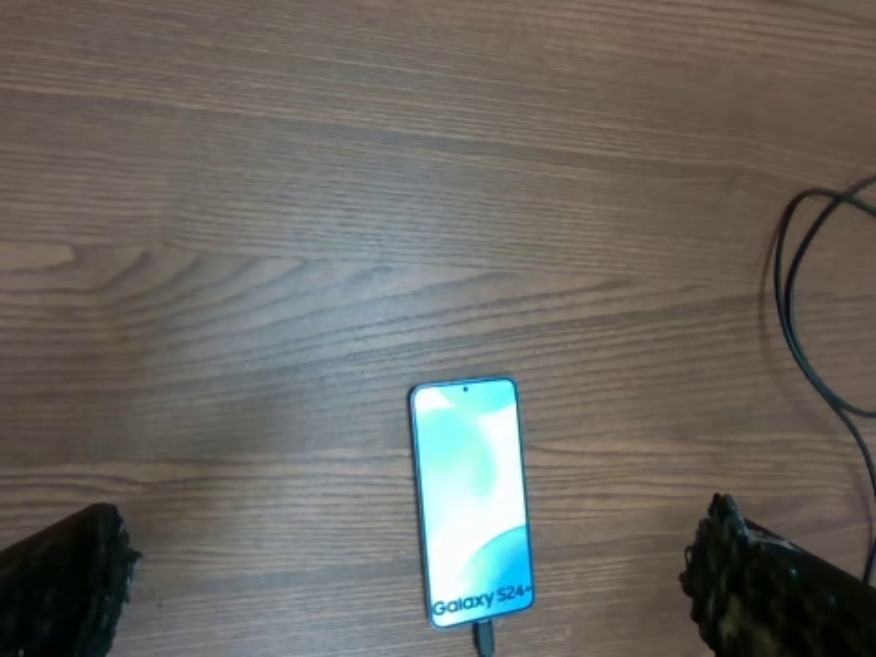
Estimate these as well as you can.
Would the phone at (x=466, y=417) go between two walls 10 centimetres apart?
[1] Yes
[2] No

[1] Yes

